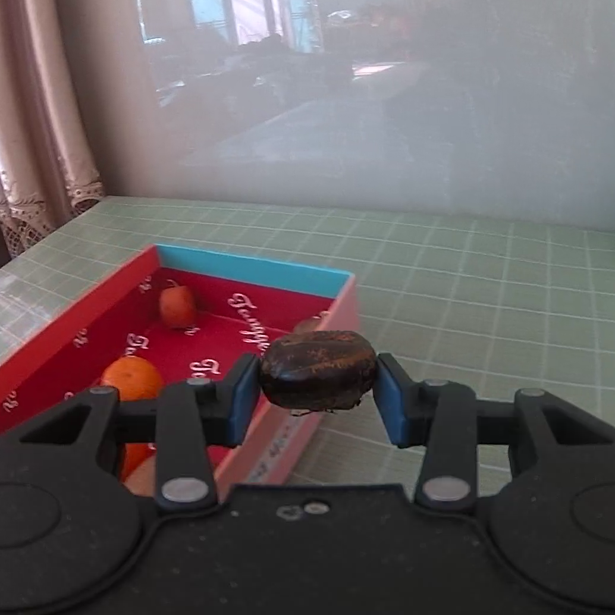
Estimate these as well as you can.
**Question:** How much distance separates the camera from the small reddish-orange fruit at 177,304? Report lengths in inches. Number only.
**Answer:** 12.2

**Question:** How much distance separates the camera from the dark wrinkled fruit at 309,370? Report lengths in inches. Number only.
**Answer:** 4.6

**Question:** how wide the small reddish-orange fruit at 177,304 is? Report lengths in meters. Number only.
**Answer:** 0.027

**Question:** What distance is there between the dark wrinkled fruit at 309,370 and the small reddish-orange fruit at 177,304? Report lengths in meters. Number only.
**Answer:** 0.218

